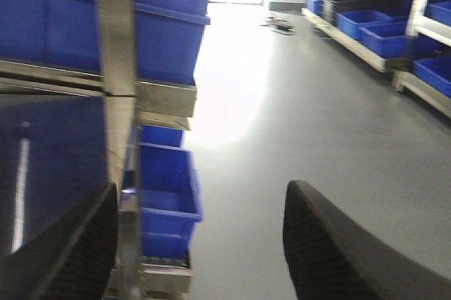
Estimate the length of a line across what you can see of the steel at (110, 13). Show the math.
Real size: about 6.5 cm
Endpoints: (97, 14), (133, 12)
Apparent size = sqrt((133 - 97)^2 + (14 - 12)^2) = 36 px
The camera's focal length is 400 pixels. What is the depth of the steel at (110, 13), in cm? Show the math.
Depth = focal length * real size / apparent size = 400 * 6.5 / 36 = 72.2 cm
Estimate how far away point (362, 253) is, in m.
0.08
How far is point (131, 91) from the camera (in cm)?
80.5
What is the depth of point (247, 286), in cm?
148.8
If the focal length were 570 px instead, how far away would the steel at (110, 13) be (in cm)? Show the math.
Depth = focal length * real size / apparent size = 570 * 6.5 / 36 = 102.9 cm
